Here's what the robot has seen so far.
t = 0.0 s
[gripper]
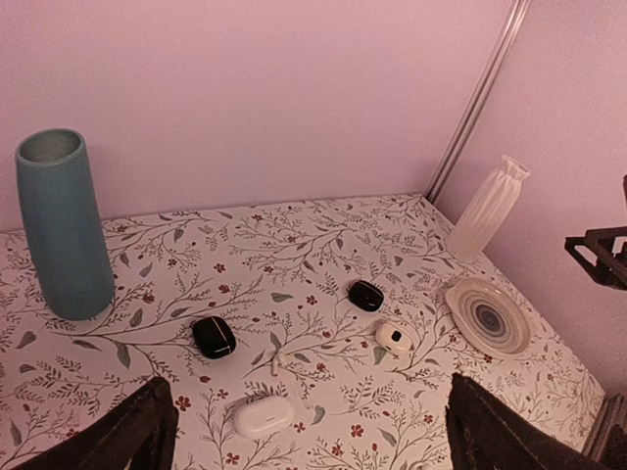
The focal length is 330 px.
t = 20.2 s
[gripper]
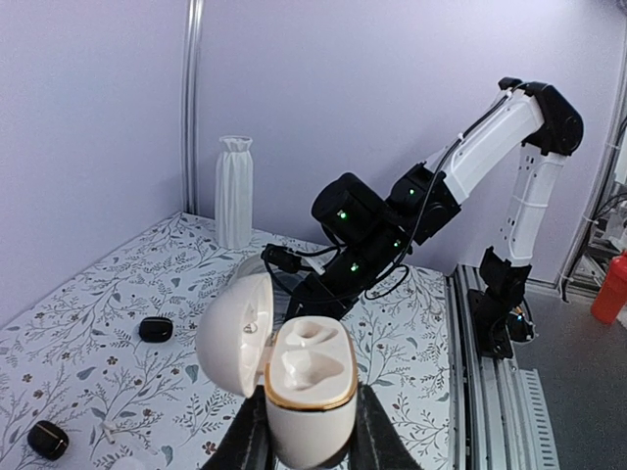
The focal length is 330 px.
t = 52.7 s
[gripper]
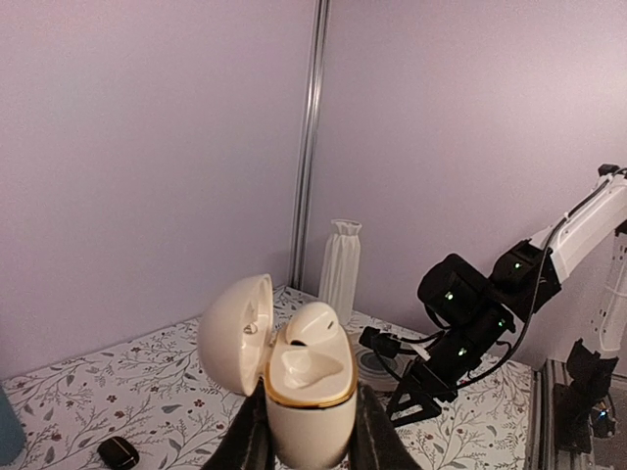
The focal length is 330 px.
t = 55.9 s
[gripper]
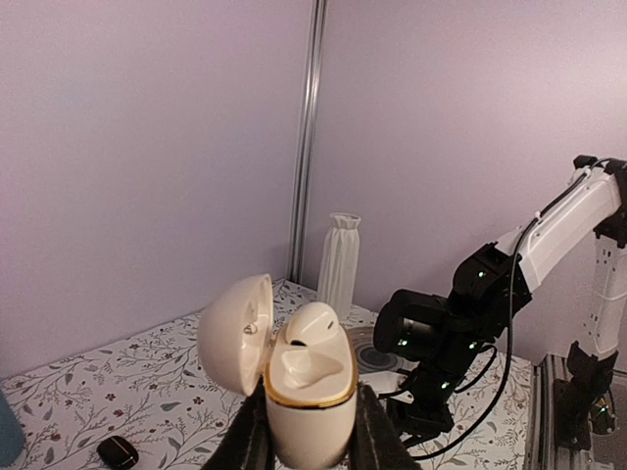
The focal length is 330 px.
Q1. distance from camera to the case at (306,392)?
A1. Approx. 0.068 meters

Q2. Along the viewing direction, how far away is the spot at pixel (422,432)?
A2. Approx. 0.321 meters

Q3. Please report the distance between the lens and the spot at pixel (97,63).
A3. Approx. 0.417 meters

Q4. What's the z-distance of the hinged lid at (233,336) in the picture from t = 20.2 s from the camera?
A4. Approx. 0.066 meters

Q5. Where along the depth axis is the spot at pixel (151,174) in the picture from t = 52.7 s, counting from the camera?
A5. Approx. 0.563 meters

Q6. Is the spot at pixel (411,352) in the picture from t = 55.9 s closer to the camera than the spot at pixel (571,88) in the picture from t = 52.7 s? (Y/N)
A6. Y

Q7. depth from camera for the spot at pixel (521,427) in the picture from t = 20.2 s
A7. Approx. 0.346 meters

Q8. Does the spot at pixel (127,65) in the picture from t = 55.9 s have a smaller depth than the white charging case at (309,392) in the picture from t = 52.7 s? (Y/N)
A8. N

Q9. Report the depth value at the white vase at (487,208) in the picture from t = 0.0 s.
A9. Approx. 0.600 meters

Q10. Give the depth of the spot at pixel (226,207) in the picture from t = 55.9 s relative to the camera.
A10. Approx. 0.737 meters

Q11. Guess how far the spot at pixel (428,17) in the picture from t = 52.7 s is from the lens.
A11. Approx. 0.679 meters

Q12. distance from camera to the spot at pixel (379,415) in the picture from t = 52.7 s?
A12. Approx. 0.073 meters

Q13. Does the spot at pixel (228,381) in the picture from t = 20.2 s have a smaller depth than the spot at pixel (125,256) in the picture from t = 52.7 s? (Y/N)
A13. Y

